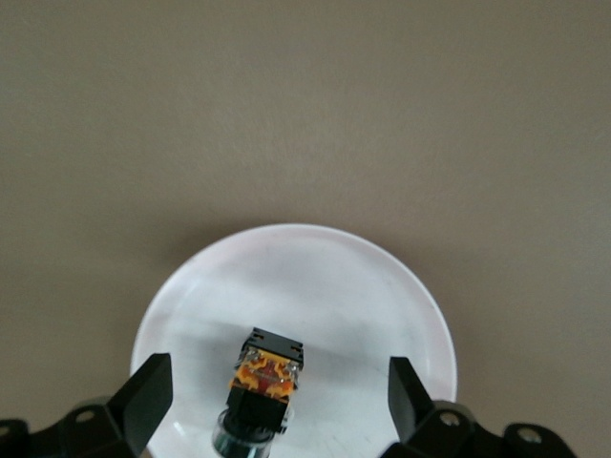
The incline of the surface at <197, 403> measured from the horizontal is 6 deg.
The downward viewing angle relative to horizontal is 85 deg.
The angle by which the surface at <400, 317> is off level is 19 deg.
